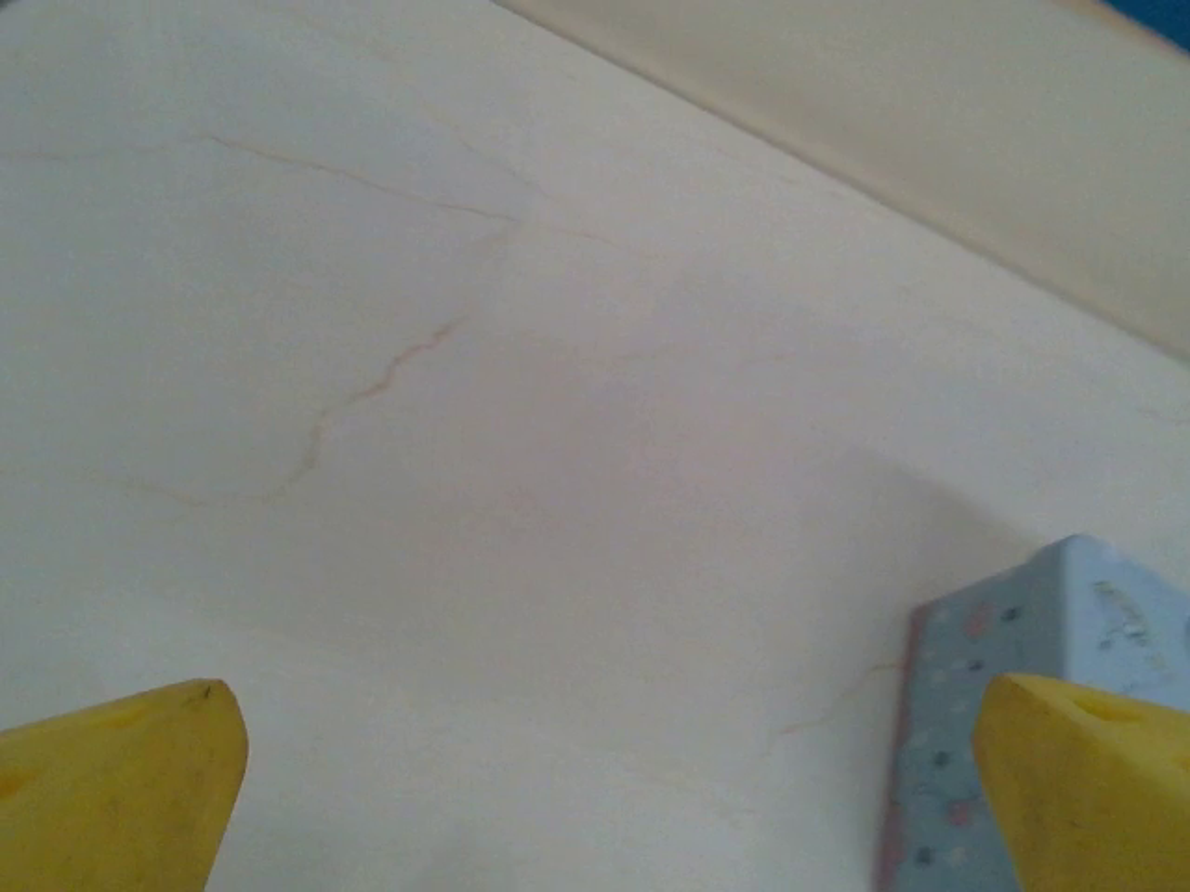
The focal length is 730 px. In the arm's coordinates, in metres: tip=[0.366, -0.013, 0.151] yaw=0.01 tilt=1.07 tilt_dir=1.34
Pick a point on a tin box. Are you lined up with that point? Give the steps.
Tin box: at (945, 721)
Spot straight below the gripper: (413, 820)
Offset right in the image ≈ 0.171 m
Offset up in the image ≈ 0.033 m
Image right, in the arm's axes = (cos(yaw), sin(yaw)) = (cos(0.01), sin(0.01)) = (1.000, 0.010)
Image up, in the arm's axes = (-sin(yaw), cos(yaw)) = (-0.010, 1.000)
Move = offset right × image right + offset up × image up = 0.171 × (1.000, 0.010) + 0.033 × (-0.010, 1.000) = (0.171, 0.035) m
Goal = tip + move = (0.366, -0.013) + (0.171, 0.035) = (0.537, 0.022) m
Length of the move = √(0.171² + 0.035²) = 0.175 m
Lined up (within 0.02 m)? 0.175 ≥ 0.02, so no
